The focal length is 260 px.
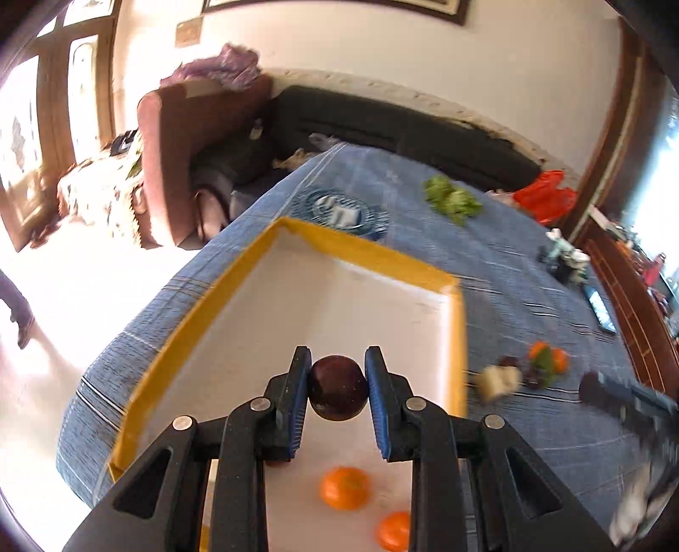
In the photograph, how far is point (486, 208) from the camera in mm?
569

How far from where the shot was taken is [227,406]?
0.179 metres

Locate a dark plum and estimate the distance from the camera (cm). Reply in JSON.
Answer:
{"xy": [337, 387], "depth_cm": 9.6}

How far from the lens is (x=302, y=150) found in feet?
4.423

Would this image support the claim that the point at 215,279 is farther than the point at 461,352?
Yes

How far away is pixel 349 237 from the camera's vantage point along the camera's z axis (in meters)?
0.300

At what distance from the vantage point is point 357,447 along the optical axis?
0.585 ft

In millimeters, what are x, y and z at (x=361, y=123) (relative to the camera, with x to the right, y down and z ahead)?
(132, -932, 1291)

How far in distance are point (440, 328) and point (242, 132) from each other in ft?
4.989

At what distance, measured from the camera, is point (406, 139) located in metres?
1.277

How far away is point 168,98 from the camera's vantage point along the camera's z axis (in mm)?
703

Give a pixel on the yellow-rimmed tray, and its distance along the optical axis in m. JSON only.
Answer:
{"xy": [458, 339], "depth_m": 0.224}

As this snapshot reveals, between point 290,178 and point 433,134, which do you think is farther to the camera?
point 433,134

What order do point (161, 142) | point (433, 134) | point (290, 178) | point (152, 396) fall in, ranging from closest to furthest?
1. point (152, 396)
2. point (290, 178)
3. point (161, 142)
4. point (433, 134)

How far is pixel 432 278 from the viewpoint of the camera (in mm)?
296

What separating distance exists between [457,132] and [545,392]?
4.780 feet

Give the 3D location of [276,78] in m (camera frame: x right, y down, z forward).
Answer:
(-0.427, -1.430, 1.347)

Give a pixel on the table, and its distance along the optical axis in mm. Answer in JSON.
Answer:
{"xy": [530, 271], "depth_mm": 408}

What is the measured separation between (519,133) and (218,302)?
191.4 centimetres

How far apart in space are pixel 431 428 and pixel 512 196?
1.414 metres
